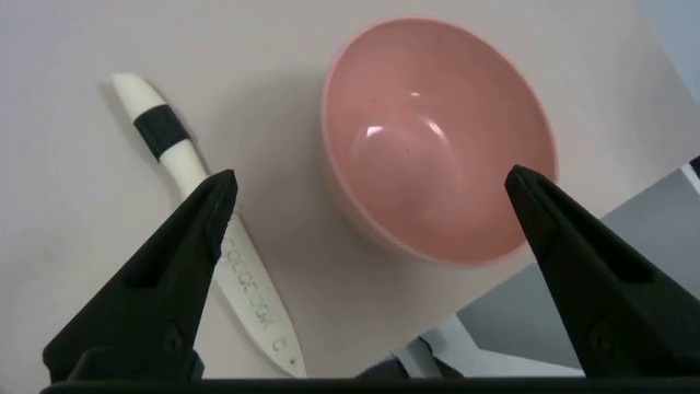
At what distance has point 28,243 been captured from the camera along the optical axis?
0.643ft

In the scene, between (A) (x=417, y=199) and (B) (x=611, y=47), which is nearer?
(A) (x=417, y=199)

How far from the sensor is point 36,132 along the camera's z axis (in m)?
0.211

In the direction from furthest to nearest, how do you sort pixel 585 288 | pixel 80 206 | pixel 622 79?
pixel 622 79, pixel 80 206, pixel 585 288

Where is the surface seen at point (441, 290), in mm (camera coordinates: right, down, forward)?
(68, 64, 266)

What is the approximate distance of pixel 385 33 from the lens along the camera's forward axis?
0.222m

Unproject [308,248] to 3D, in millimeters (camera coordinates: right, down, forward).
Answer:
(-27, 31, 244)

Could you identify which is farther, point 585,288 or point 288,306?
point 288,306

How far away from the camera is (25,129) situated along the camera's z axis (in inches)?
8.27

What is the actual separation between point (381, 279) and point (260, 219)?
0.093 m

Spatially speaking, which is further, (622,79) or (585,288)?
(622,79)

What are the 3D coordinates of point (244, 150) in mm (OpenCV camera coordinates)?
(-72, -36, 247)

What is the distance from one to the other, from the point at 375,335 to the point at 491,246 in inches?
3.82

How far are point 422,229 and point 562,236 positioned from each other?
14.6 cm

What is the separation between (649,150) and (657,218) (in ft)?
0.413

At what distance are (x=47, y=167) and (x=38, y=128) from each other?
0.084 ft

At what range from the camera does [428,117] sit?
26.9 cm

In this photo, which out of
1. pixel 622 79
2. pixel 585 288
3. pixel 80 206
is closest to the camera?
pixel 585 288

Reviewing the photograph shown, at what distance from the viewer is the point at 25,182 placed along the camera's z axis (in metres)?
0.203

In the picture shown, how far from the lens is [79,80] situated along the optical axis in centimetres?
22.6

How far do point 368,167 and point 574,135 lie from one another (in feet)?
0.776

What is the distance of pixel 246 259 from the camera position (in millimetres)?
224

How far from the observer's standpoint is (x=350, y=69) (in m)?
0.226
